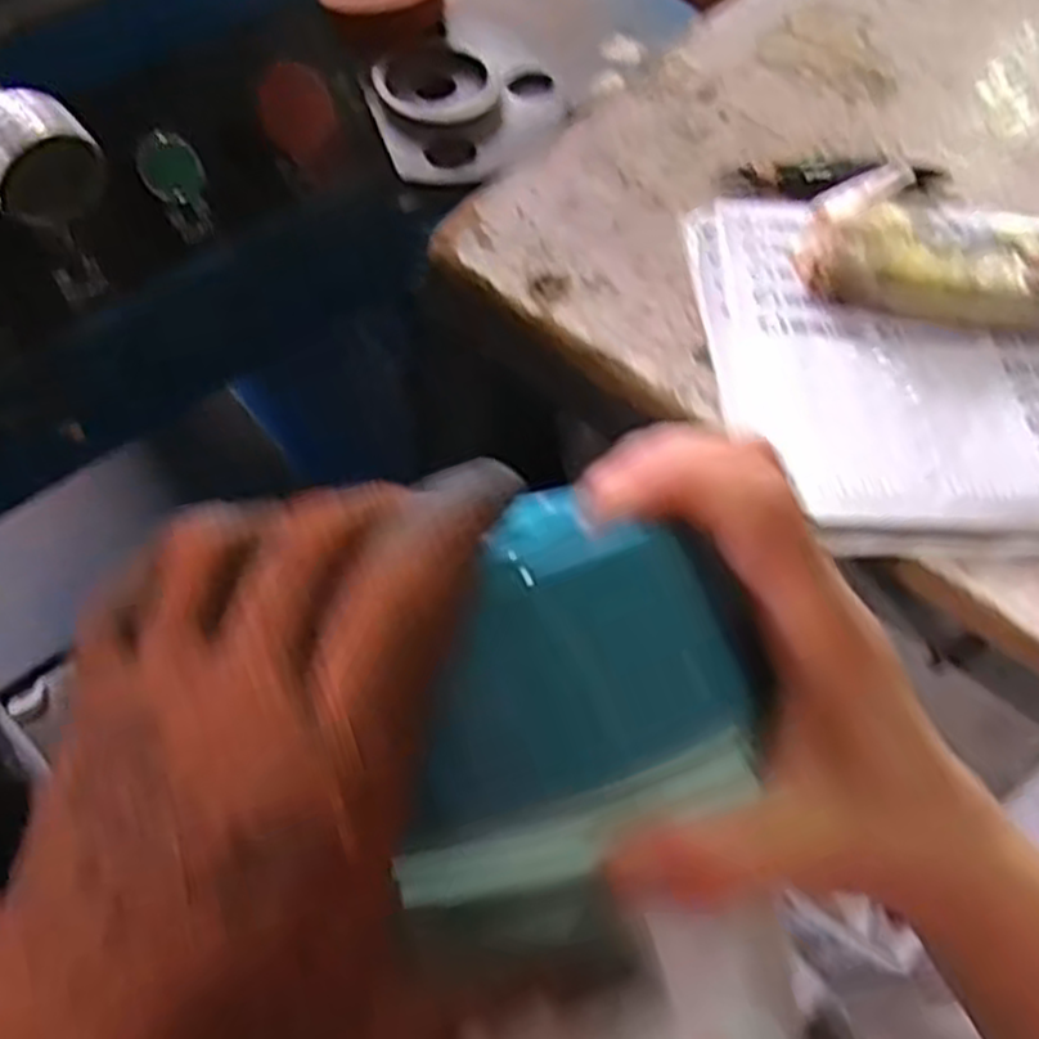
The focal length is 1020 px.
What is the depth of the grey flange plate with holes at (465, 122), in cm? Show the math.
Endpoints: (369, 111), (568, 111)
True size ≈ 11.8 cm
Size in pixels = 568 - 369 = 199 px
Distance = focal length * true size / size in pixels = 1020 * 11.8 / 199 = 60.5 cm
